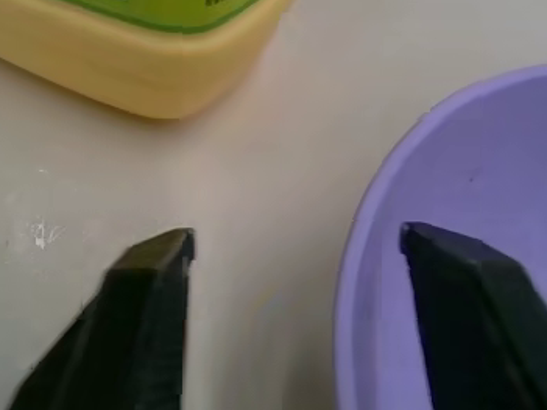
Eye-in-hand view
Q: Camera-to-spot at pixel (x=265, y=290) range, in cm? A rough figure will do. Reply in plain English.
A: 15 centimeters, roughly.
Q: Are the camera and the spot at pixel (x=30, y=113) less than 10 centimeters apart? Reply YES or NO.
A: NO
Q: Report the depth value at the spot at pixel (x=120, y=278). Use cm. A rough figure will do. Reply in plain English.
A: Close to 8 centimeters.
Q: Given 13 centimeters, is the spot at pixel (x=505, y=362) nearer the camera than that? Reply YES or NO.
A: YES
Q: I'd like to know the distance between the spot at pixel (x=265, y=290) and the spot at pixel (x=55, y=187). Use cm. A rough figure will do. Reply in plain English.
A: Just about 6 centimeters.
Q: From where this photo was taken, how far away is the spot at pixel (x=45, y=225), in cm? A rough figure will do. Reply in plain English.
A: It's about 16 centimeters away.
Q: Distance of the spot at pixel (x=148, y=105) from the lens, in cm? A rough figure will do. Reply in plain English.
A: 16 centimeters.
